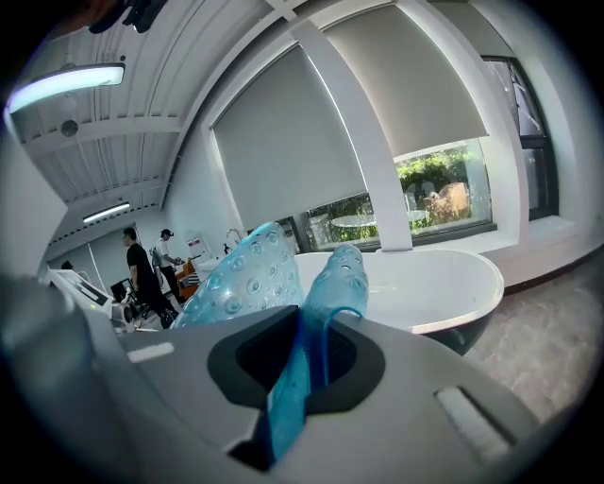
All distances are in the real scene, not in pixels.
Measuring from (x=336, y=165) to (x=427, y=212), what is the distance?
33.02 inches

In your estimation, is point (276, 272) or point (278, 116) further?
point (278, 116)

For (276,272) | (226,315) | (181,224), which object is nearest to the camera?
(226,315)

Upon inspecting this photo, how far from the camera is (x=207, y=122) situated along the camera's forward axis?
4.507 ft

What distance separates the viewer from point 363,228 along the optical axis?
4.457ft

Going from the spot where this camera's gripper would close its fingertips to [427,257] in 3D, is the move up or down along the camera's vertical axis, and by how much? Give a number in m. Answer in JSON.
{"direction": "down", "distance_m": 0.060}

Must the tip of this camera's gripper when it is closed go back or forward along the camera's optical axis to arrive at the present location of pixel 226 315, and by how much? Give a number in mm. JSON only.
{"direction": "forward", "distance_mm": 50}

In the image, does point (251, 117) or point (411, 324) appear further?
point (251, 117)

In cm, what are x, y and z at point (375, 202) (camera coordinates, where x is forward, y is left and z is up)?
(84.3, -45.9, 23.1)

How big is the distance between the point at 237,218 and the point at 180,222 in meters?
2.11

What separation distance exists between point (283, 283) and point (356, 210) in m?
1.28

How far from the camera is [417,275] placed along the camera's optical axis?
2.406 feet

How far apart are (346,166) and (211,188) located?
167.2 cm

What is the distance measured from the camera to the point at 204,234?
2.14 metres

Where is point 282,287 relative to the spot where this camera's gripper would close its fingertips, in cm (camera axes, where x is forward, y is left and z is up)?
(13.0, 2.9, -3.1)

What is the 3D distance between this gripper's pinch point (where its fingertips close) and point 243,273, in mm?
120

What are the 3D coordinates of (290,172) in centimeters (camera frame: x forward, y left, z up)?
(121.1, 11.9, 59.6)

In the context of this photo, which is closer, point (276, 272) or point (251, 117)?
point (276, 272)

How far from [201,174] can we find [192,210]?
78.2 centimetres

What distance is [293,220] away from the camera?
1.43 meters

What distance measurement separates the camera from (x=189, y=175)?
186.2cm

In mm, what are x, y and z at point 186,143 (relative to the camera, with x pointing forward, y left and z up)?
(1662, 1901, 1553)

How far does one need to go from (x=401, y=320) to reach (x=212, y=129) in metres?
2.90

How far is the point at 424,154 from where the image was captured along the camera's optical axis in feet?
2.65

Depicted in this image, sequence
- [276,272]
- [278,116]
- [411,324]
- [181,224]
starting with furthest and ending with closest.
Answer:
[181,224]
[278,116]
[411,324]
[276,272]

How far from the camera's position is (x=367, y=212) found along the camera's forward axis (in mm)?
1284

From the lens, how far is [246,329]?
69 millimetres
